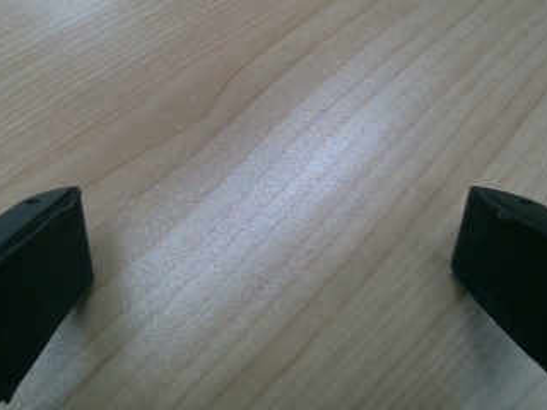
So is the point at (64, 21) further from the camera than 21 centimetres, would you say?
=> No.
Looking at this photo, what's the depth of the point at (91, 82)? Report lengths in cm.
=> 11.6
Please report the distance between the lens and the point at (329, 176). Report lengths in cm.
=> 10.8
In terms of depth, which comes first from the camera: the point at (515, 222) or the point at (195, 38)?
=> point at (515, 222)
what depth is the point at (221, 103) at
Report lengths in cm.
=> 11.6
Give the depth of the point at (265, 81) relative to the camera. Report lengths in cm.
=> 12.0
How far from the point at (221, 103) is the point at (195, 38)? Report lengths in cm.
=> 2.9
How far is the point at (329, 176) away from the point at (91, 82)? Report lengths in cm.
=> 8.1
